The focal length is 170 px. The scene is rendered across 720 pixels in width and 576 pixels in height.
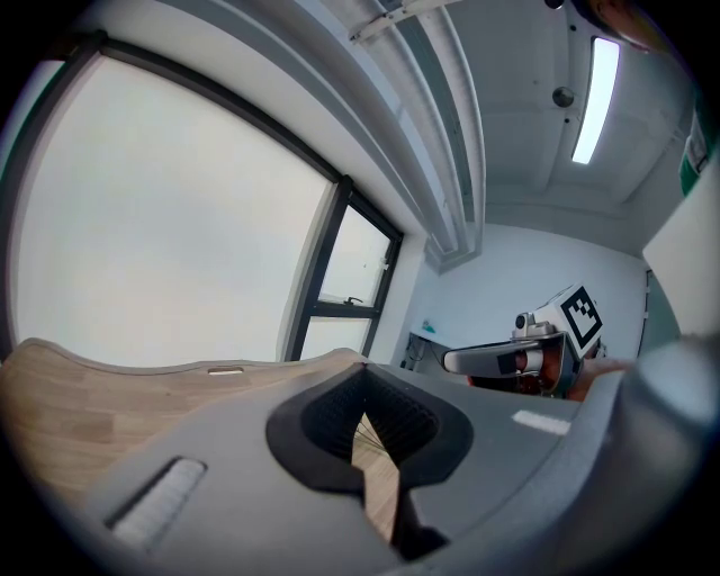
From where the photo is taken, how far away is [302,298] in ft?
3.206

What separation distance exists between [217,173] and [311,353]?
4.027 ft

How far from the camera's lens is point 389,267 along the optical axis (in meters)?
1.700

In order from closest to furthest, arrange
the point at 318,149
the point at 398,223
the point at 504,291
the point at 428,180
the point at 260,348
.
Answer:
the point at 318,149
the point at 260,348
the point at 428,180
the point at 398,223
the point at 504,291

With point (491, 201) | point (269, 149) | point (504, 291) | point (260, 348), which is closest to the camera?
point (269, 149)

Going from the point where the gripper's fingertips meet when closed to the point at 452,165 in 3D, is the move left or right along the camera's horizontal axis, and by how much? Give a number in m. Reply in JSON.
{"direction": "right", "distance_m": 0.573}

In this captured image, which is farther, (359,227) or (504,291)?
(504,291)

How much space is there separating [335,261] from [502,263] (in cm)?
215.1

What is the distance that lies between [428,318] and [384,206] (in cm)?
169.4

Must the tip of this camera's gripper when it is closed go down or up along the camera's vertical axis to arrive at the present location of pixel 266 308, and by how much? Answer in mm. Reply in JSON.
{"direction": "down", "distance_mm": 97}

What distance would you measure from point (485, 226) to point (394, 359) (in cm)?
218.8

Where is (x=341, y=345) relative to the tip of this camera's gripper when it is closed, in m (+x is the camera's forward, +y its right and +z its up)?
(1.337, -0.185, -0.510)

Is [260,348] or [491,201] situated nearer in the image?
[260,348]

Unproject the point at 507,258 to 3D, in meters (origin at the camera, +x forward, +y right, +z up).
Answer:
(1.824, 1.935, 0.322)

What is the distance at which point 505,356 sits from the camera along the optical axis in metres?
0.133

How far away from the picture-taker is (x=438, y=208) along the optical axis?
1.425m

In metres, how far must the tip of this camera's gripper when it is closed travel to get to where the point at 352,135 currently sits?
0.917

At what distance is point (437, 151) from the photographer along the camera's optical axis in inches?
30.94

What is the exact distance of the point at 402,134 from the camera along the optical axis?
77.6 cm

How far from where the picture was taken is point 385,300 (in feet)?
5.676

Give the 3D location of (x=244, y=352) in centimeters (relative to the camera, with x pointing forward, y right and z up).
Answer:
(81.8, -66.6, -40.2)

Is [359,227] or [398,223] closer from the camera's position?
[359,227]

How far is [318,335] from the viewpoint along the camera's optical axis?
47.55 inches

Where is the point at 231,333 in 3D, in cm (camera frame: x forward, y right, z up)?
(74.6, -68.4, -26.9)

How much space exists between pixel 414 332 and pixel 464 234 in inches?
50.18

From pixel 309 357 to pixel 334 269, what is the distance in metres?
0.681

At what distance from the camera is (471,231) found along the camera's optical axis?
6.876 feet
